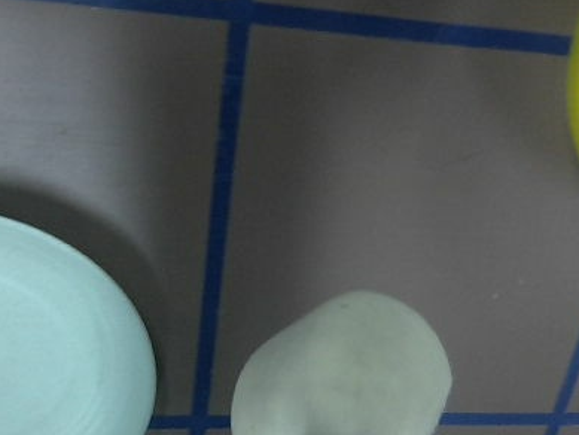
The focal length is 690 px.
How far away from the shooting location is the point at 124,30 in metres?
0.32

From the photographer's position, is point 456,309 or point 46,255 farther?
point 456,309

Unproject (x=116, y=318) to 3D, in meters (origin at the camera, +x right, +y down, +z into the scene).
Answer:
(-0.092, 0.053, 0.364)

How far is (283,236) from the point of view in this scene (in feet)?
1.23

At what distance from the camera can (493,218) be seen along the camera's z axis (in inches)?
15.34

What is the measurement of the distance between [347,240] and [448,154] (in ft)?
0.23

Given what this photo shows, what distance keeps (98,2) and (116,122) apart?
56 millimetres

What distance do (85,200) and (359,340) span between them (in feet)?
0.71

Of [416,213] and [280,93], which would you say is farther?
[416,213]

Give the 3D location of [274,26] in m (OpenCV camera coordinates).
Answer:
(-0.007, -0.091, 0.330)

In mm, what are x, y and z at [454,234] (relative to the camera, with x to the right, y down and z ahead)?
(94, 10, 390)

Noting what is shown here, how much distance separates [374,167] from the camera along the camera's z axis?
0.37 metres

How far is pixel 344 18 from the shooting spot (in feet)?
1.09

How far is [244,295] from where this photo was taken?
38.4 centimetres

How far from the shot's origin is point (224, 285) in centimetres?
38.0

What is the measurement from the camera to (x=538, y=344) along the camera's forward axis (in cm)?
43.1

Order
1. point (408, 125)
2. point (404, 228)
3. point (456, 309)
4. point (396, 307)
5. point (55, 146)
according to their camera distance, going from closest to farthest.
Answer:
point (396, 307) → point (55, 146) → point (408, 125) → point (404, 228) → point (456, 309)

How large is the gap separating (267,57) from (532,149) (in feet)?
0.51

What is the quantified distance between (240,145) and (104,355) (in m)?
0.14

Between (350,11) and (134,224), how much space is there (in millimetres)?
152

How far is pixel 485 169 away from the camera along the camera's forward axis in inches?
14.84

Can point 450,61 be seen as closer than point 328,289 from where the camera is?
Yes

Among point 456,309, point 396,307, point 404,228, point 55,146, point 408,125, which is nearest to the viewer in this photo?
point 396,307
